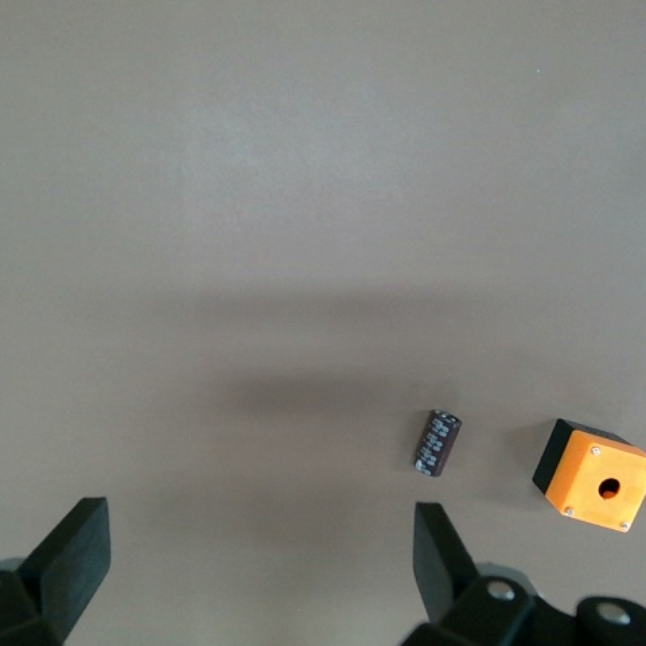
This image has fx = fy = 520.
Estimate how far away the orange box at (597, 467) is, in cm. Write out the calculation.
Real size ≈ 9.0 cm
Edge pixels: (575, 519), (612, 435)
Size in pixels = √((612 − 575)² + (519 − 435)²) = 92 px
Distance from the camera = focal length × real size / size in pixels = 520 × 9.0 / 92 = 50.9 cm
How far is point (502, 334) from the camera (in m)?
0.522
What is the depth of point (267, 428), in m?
0.541
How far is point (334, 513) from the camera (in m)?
0.561
